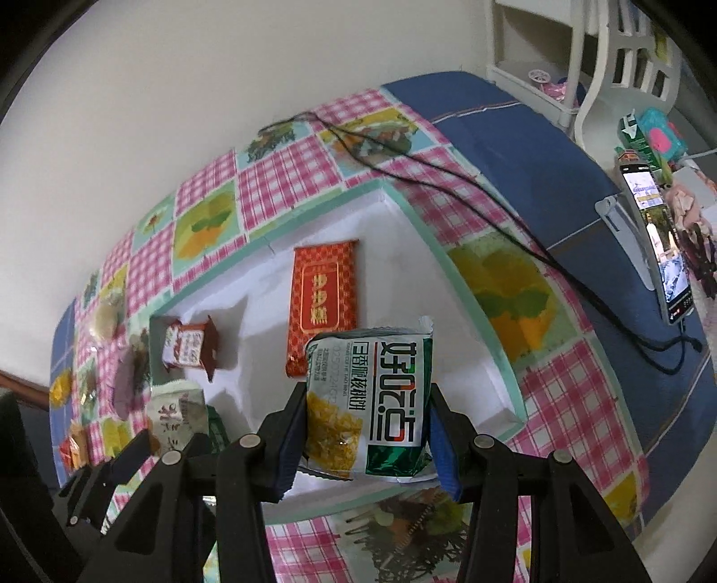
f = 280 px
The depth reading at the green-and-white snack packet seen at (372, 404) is 10.1 cm.
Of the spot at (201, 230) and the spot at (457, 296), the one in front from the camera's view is the spot at (457, 296).
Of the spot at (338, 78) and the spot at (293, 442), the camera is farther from the spot at (338, 78).
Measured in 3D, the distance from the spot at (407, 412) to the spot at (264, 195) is 29.8 cm.
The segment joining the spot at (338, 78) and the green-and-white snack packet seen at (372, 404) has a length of 47.8 cm.
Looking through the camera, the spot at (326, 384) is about 10.7 cm away.
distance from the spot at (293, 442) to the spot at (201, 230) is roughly 33.1 cm
